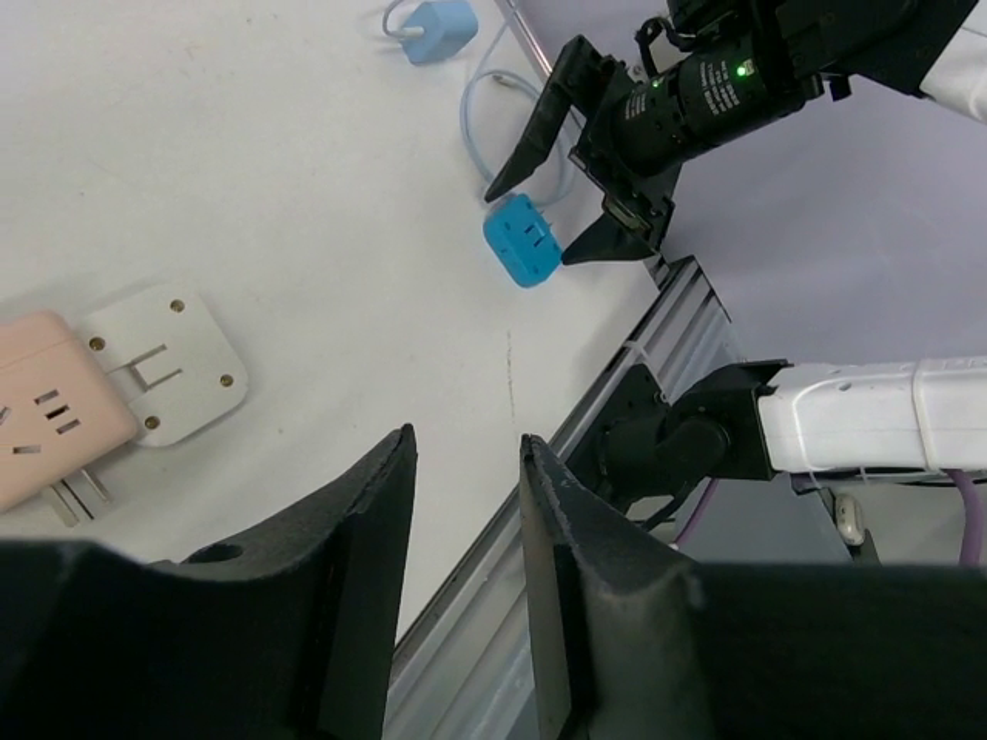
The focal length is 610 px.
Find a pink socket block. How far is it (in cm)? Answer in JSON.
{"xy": [43, 420], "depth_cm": 21.2}
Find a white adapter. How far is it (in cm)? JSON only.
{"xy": [162, 361], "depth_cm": 26.6}
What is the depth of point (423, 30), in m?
0.428
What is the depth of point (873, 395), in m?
0.331
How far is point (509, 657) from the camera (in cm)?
39.3
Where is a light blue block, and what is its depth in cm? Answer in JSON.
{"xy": [432, 28], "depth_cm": 42.5}
